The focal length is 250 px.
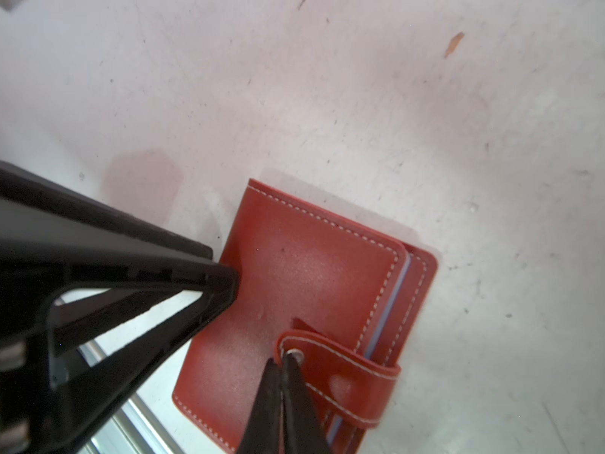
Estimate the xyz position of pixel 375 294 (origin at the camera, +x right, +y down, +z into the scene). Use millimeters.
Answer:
(25, 22, 93)

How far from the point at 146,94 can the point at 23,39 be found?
14.6cm

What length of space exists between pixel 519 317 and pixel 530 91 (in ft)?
0.241

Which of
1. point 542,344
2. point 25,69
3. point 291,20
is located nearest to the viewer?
point 542,344

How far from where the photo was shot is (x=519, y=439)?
0.310 feet

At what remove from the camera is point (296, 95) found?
119mm

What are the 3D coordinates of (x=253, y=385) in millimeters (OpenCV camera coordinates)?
(-21, 62, 105)

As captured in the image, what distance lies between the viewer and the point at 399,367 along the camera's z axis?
0.097 m

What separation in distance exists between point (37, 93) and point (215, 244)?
0.622ft

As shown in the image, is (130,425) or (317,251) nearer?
(317,251)

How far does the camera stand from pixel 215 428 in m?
0.111

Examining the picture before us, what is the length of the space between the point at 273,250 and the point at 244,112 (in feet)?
0.224

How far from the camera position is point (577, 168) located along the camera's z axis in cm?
9.3

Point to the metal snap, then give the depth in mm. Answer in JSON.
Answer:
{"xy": [297, 354], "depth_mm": 97}

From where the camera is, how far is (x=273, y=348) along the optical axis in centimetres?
10.3

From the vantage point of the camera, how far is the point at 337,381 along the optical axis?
0.093 metres

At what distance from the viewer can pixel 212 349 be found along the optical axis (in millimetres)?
111

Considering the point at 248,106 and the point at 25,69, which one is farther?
the point at 25,69
